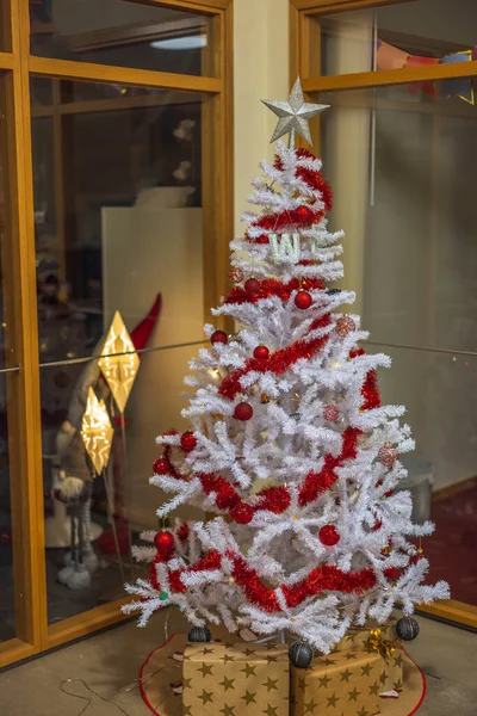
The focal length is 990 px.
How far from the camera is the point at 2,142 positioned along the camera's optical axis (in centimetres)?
364

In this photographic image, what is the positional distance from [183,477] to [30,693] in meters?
0.95

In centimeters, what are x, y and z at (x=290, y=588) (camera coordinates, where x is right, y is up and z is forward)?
(18, -80, 345)

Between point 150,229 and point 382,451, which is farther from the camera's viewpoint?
point 150,229

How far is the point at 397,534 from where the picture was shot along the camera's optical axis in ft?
12.0

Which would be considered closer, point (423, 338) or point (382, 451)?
point (382, 451)

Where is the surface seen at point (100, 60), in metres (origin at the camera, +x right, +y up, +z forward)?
(-0.54, 1.16, 3.87)

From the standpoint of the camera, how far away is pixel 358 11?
4125 mm

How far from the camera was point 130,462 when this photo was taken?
14.1 ft

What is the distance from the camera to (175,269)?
4371 millimetres

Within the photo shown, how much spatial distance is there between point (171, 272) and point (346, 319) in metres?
1.10

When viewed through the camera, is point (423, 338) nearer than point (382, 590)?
No

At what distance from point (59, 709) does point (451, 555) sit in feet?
5.80

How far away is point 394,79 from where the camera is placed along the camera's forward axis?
13.2 ft

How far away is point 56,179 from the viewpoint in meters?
3.87

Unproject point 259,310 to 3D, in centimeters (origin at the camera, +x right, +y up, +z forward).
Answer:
(7, 17, 351)

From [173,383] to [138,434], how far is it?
276mm

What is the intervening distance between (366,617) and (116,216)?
189 centimetres

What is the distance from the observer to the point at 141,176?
4195 mm

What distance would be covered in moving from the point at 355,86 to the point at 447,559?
6.68 ft

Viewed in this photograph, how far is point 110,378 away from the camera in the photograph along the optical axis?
4.16 meters
